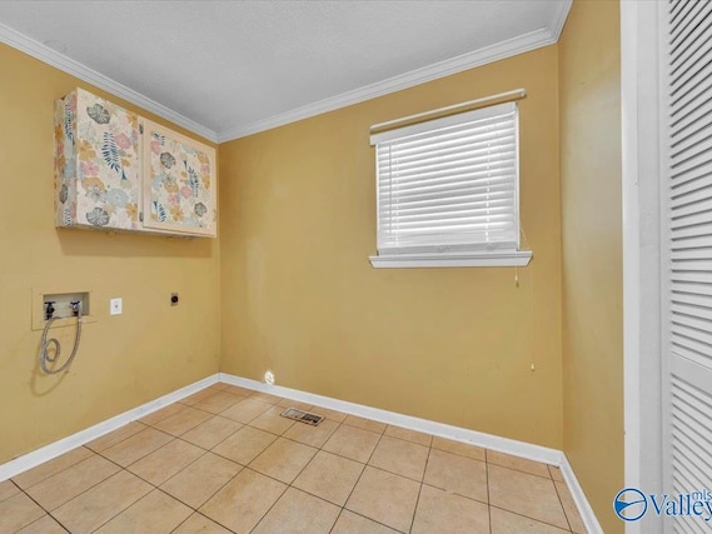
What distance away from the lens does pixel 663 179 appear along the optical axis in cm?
90

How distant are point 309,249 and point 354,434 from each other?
147cm

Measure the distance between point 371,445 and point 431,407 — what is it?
0.49 metres

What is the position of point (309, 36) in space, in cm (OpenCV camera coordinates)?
(-29, -138, 168)

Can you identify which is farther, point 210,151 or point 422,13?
point 210,151

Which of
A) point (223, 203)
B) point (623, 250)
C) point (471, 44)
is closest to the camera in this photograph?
point (623, 250)

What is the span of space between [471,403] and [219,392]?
222cm

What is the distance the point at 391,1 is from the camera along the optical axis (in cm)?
149

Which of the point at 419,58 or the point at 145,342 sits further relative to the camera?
the point at 145,342

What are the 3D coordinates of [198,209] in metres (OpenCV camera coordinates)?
(-1.38, -0.50, 2.38)

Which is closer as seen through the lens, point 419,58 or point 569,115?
point 569,115

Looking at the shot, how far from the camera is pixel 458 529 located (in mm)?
1320

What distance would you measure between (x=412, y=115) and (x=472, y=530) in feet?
7.89

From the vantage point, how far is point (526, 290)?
180 cm

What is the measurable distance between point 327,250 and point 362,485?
5.21 ft

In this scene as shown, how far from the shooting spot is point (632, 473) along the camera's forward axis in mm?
964

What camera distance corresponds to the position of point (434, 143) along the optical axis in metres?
1.98

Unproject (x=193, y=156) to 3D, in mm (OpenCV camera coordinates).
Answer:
(-1393, -936, 2328)

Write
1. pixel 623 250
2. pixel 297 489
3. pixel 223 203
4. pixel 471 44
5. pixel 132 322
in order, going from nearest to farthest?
1. pixel 623 250
2. pixel 297 489
3. pixel 471 44
4. pixel 132 322
5. pixel 223 203

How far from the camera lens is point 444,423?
6.52ft

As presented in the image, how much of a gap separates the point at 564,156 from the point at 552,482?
179 centimetres

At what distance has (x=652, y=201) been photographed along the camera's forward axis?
0.91m

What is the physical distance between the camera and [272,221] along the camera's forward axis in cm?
261
